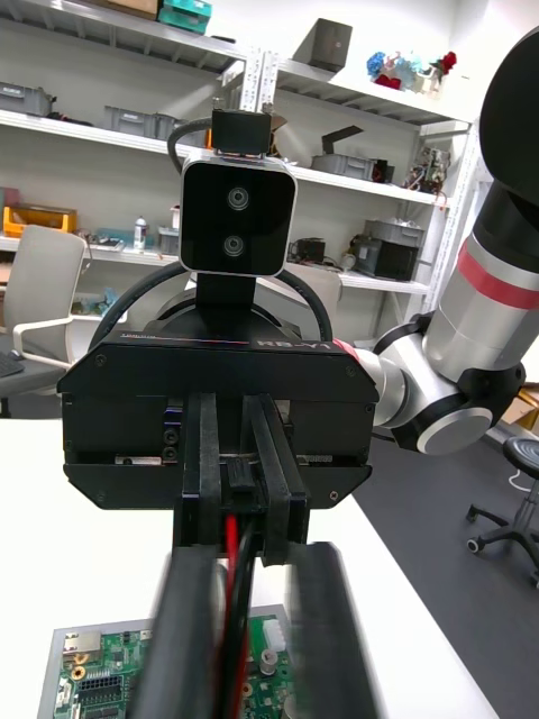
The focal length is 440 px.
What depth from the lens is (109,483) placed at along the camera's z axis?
15.9 centimetres

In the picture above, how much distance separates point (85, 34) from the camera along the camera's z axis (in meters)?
2.37

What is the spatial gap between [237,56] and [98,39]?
80.9 cm

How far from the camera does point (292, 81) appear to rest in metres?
2.61

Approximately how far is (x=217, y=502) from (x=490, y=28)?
3.58m

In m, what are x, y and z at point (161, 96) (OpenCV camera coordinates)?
(-0.633, -1.586, 2.642)

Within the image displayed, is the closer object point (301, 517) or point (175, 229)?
point (301, 517)

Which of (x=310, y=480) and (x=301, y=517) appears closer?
(x=301, y=517)

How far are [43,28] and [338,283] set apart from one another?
2.16 metres

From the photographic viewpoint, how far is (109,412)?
155 mm

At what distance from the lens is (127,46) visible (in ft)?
8.06

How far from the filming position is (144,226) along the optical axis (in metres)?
2.68

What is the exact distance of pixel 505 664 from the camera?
53.26 inches

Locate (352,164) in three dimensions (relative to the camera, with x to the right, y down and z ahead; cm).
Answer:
(53.8, -120.9, 273.9)

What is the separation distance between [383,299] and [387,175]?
98.0cm

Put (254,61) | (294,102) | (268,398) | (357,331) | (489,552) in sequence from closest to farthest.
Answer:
(268,398), (489,552), (254,61), (294,102), (357,331)

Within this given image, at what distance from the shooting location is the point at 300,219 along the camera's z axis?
3144 millimetres
